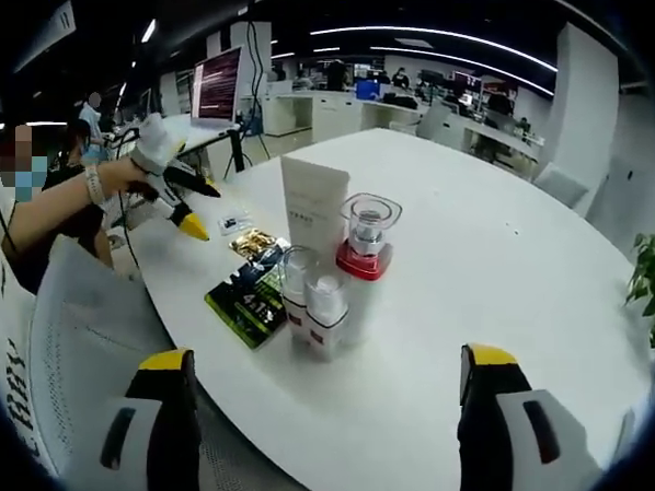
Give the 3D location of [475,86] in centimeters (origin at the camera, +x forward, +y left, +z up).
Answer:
(299.1, -286.3, 309.4)

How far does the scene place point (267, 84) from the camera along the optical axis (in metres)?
2.82

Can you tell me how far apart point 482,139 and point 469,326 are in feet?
10.06

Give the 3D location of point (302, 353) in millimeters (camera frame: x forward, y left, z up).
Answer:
(234, 27, -119)

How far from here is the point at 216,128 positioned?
1.785 ft

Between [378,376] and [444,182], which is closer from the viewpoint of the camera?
[378,376]

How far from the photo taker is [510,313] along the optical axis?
258 mm

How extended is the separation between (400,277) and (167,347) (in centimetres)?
33.7

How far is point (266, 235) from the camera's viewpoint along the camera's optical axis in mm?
388

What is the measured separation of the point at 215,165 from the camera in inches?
69.88

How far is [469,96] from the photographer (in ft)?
10.39

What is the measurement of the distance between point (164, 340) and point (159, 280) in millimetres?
114

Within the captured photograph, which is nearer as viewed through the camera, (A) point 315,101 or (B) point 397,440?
(B) point 397,440

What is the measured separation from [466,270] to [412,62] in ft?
17.94

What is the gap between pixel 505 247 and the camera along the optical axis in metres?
0.37

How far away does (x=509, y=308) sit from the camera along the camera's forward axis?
0.26m

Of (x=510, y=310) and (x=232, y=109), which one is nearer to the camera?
(x=510, y=310)

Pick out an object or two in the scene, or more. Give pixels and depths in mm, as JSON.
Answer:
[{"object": "green-black packet", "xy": [246, 303], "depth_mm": 280}, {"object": "tall white tube", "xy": [314, 208], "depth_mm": 169}, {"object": "white table", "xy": [506, 270], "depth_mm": 325}]
